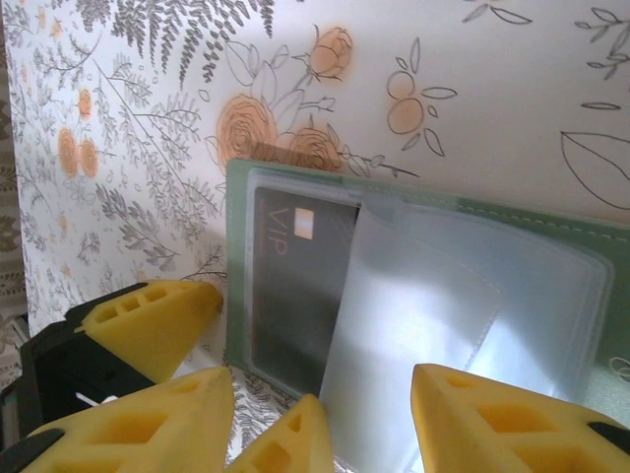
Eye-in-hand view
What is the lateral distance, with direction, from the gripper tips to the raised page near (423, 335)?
right by 32 mm
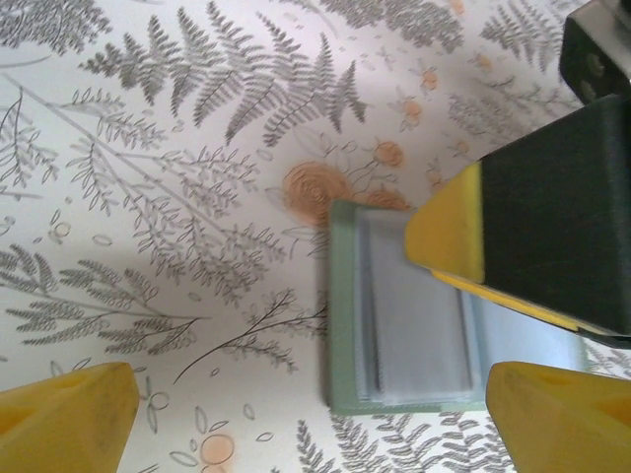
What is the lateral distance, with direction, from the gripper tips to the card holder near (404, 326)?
right by 40 mm
